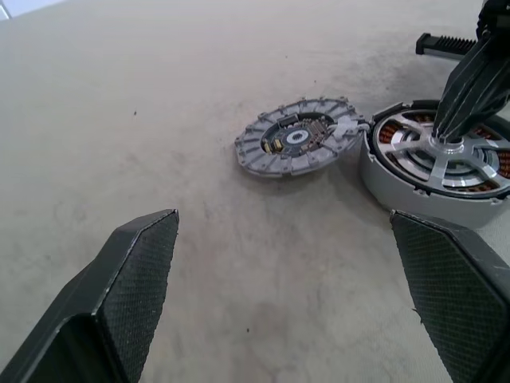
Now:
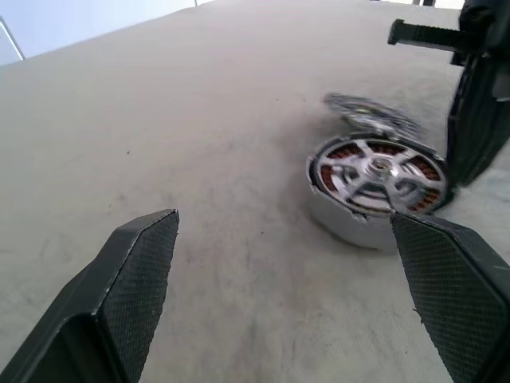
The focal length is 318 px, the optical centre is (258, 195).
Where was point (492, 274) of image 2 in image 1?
on the gripper
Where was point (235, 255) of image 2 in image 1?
[254, 212]
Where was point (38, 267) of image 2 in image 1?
[53, 227]
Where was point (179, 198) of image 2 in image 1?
[191, 156]
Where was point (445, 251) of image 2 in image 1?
on the gripper
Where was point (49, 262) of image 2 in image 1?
[64, 222]
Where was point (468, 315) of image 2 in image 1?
on the gripper
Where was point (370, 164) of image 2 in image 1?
moved
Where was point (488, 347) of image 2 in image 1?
on the gripper
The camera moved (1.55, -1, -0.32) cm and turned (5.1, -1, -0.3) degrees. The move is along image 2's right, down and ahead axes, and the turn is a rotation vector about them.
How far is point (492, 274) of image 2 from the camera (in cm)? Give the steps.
In image 1: it moves with the camera, so can't triangulate
Estimated depth ≈ 6.2 cm
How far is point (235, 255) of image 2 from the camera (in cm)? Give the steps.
In image 1: (254, 212)
Lens distortion: small
Without the rotation = (254, 212) rotated by (-5.1, 1, 0.3) degrees = (259, 241)
Shift in x = 259 − 235 = 24 px
Pixels from centre = 259 − 258 = 1 px
Depth = (focal length × move right − pixels from centre × move ahead) ÷ shift = (318 × 1.55 − 1 × (-0.32)) ÷ 24 = (492.9 − (-0.32)) ÷ 24 = 493.22 ÷ 24 = 20.6 cm
